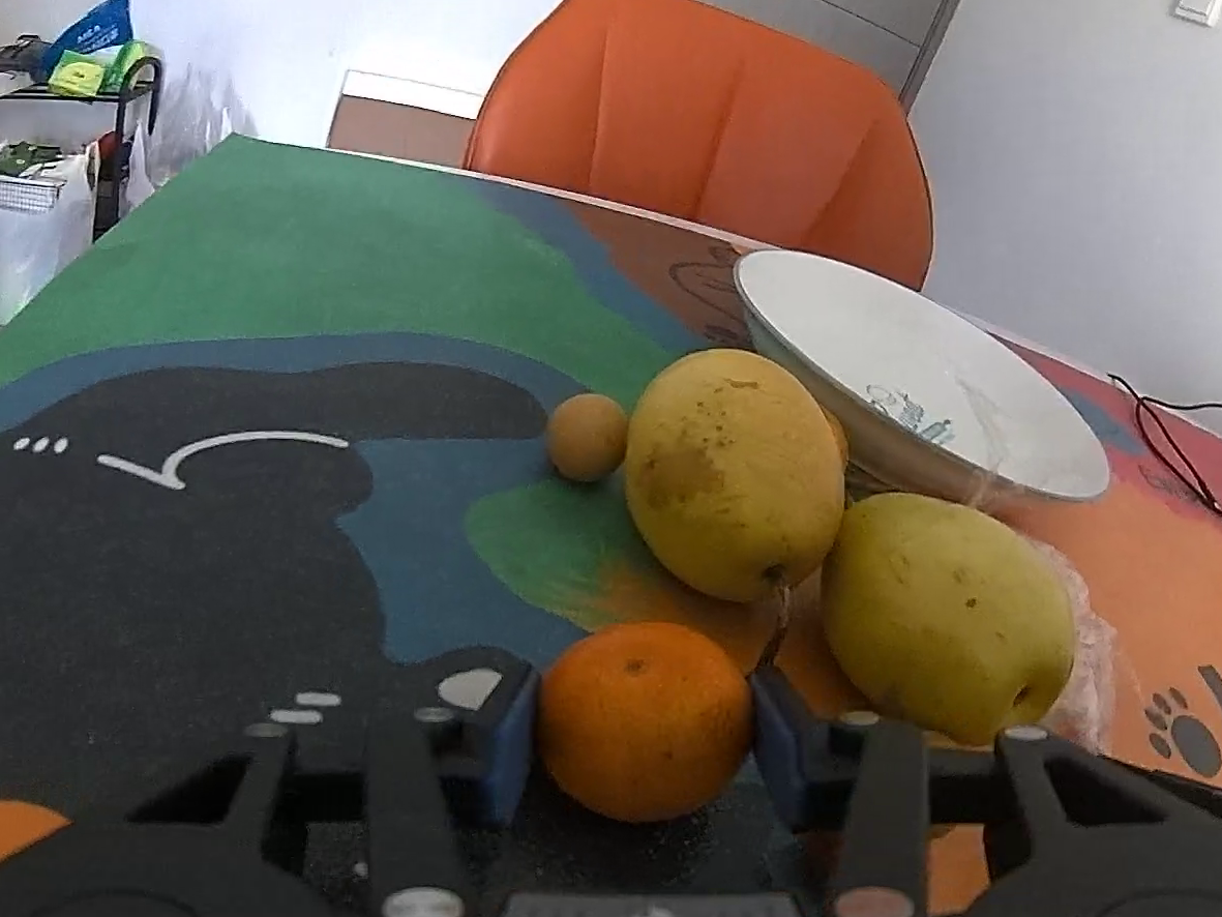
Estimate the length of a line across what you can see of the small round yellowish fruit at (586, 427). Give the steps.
True size ≈ 2.7 cm
Endpoints: (580, 482), (591, 394)
Size in the image = √((591 - 580)² + (482 - 394)²) = 89 px
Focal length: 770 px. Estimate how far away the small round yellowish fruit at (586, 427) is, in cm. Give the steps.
Depth = focal length · true size / size in the image = 770 · 2.7 / 89 = 23.4 cm
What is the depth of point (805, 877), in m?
0.155
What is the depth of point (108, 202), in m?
1.369
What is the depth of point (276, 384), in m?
0.228
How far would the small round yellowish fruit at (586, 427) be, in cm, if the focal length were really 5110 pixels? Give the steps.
Depth = focal length · true size / size in the image = 5110 · 2.7 / 89 = 155.0 cm
